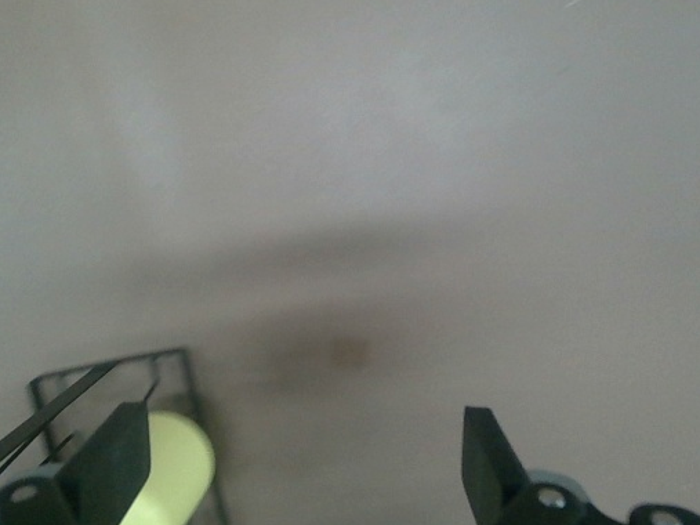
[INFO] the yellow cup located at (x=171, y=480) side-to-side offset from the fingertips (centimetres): 8.3 left
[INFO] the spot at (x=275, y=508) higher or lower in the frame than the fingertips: lower
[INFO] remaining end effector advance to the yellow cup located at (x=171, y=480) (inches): 4.5
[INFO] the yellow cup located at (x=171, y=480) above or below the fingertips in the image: below
